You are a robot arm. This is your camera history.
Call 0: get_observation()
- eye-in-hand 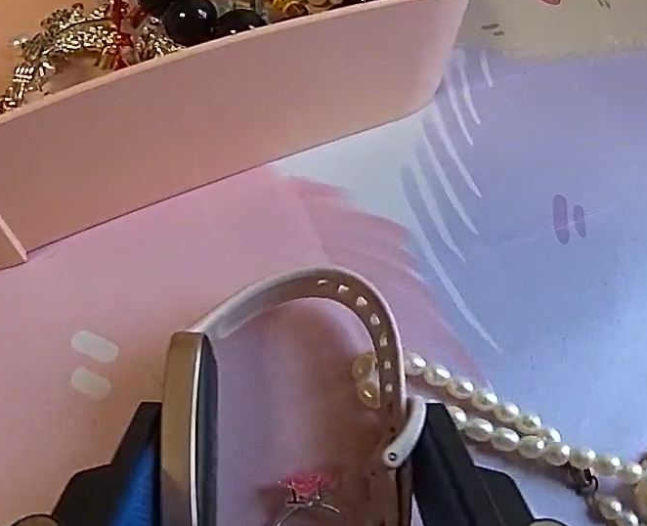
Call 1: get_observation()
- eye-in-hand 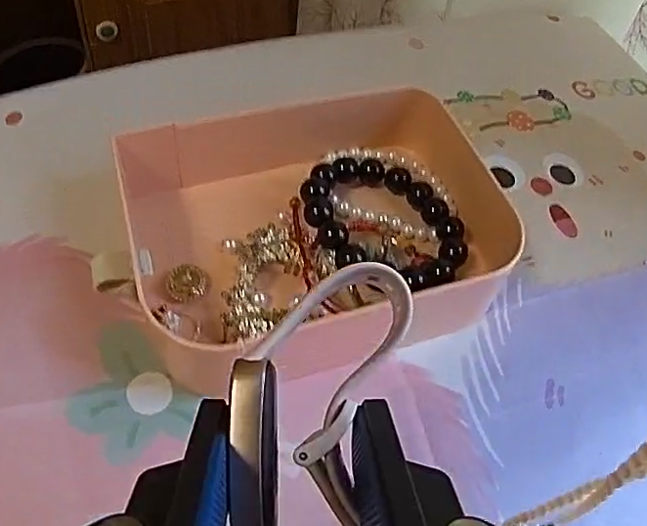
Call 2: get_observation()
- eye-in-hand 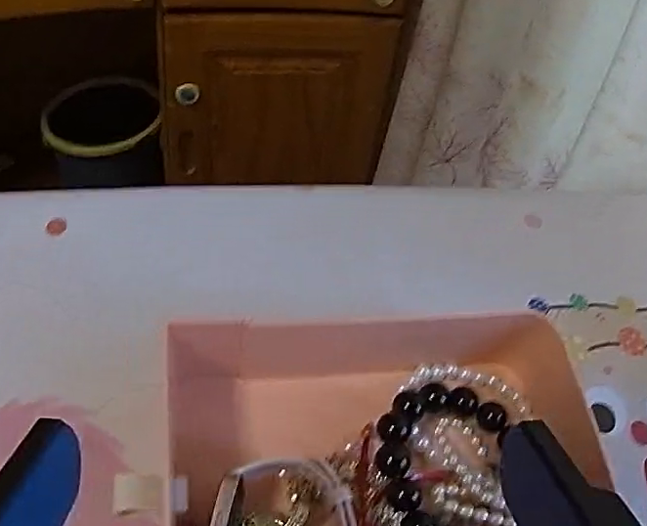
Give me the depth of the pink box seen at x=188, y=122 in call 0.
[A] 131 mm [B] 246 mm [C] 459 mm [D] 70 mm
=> A
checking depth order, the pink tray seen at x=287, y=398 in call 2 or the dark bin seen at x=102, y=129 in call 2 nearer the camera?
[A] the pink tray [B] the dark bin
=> A
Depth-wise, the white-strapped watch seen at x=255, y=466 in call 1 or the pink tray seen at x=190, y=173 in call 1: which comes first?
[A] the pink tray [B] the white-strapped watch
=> B
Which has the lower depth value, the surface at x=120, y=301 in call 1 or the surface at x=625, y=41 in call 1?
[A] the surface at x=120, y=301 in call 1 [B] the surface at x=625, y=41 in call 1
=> A
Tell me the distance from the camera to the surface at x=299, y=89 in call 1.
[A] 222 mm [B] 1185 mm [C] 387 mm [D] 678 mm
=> C
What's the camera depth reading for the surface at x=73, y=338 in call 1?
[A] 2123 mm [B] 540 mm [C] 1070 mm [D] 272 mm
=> D
